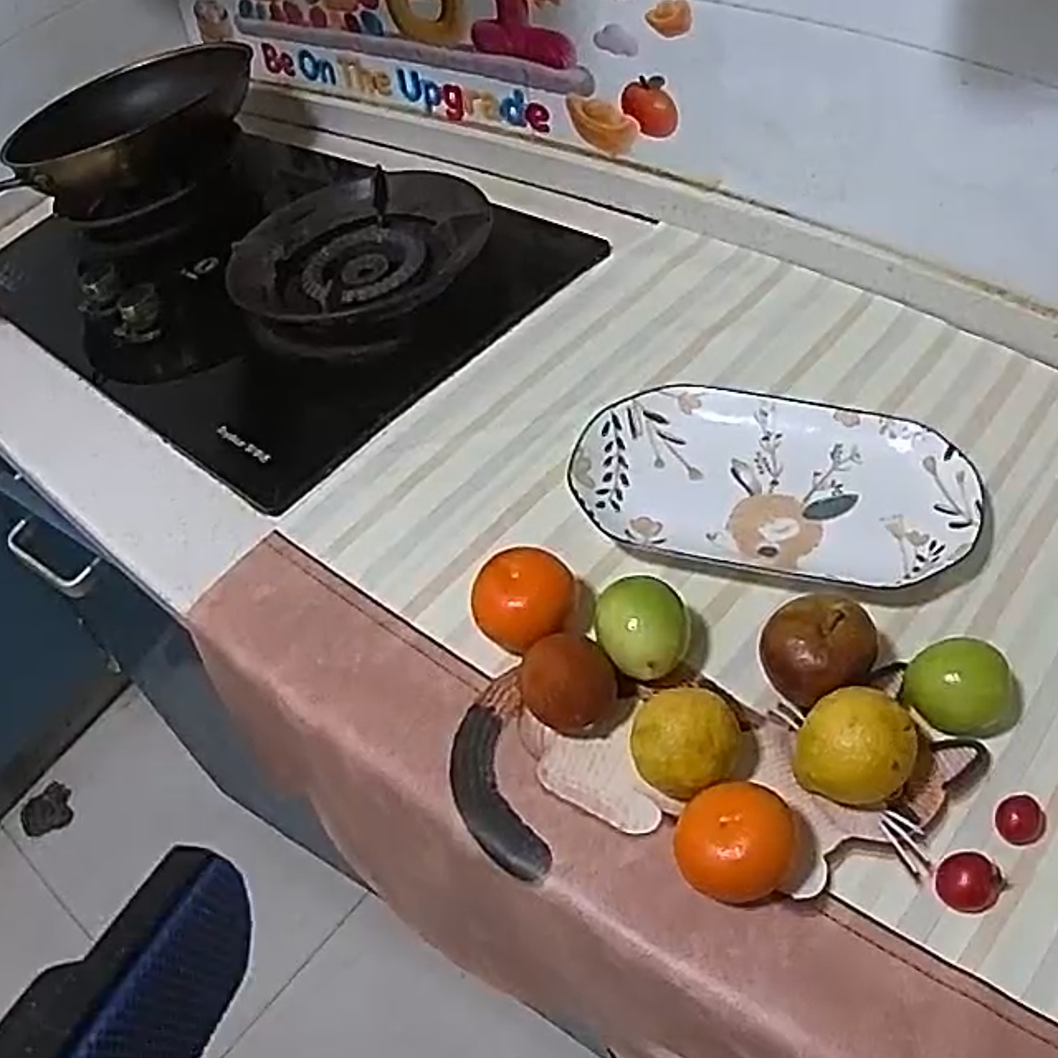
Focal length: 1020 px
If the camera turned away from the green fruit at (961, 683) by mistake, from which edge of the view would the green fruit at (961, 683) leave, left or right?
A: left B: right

B: right

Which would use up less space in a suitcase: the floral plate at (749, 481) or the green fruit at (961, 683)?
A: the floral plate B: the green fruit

B: the green fruit

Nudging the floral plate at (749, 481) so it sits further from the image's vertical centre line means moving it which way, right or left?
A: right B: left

A: right

